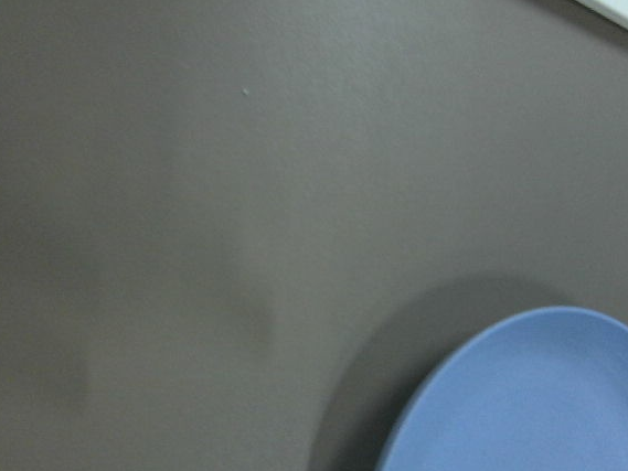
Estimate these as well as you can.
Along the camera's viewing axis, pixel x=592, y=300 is 0.297 meters out.
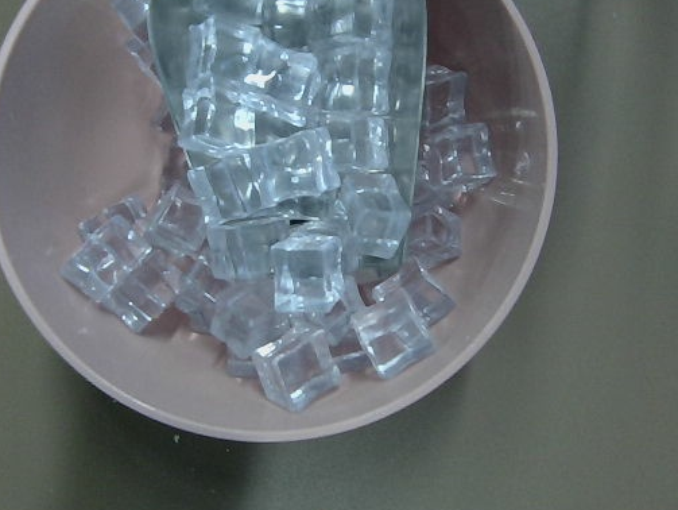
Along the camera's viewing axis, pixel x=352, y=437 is 0.310 meters out.
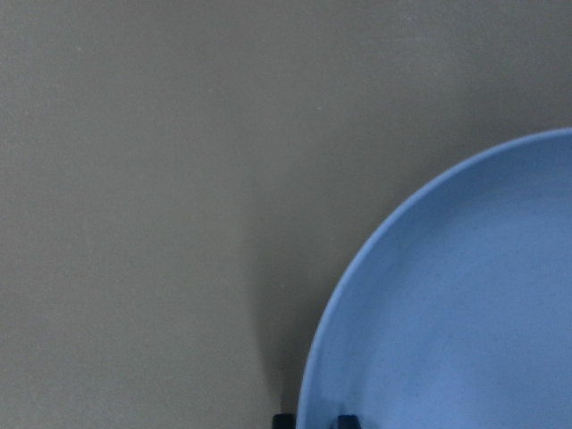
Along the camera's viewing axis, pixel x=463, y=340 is 0.156 meters out.
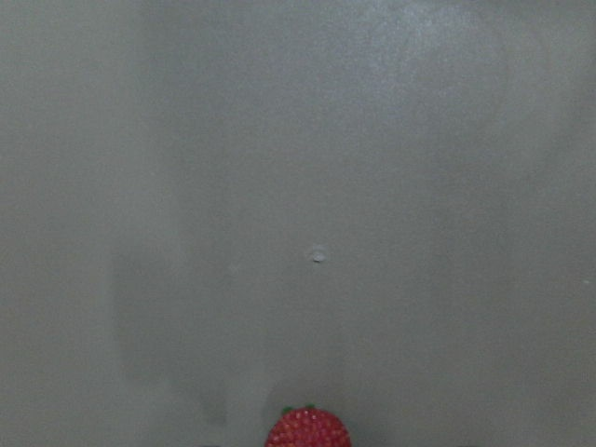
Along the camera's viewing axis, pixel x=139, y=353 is 0.175 meters out.
